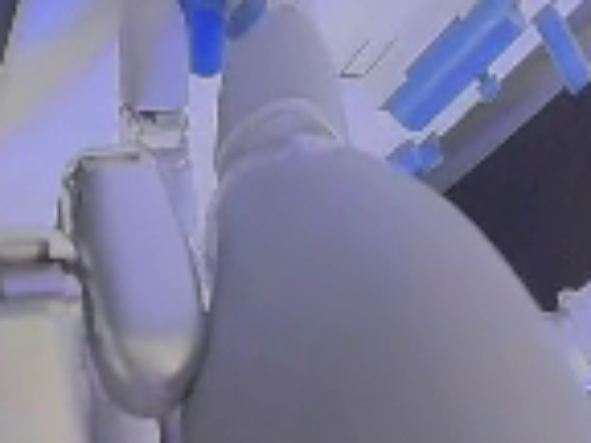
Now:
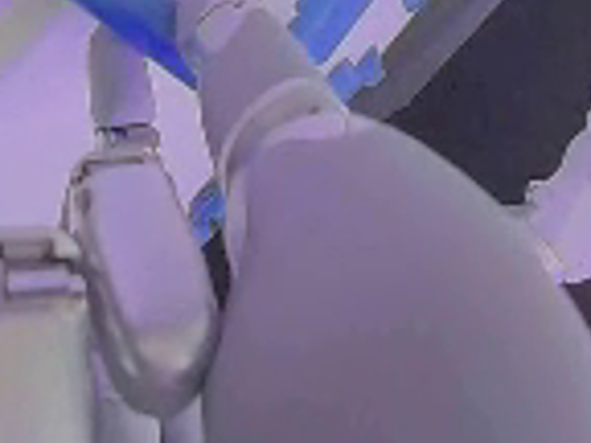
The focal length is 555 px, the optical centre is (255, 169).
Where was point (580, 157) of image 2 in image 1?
out of view
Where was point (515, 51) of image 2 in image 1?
[548, 163]
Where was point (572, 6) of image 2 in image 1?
out of view
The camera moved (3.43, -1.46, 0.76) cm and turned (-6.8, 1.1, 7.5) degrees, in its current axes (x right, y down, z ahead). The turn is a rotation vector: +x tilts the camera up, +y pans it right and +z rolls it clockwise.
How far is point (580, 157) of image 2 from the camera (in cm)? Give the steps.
In image 1: out of view, so can't triangulate
Estimated depth: about 37.3 cm
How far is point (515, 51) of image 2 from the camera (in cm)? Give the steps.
In image 1: (548, 163)
Lens distortion: too large to triangulate
Estimated depth: about 78.4 cm
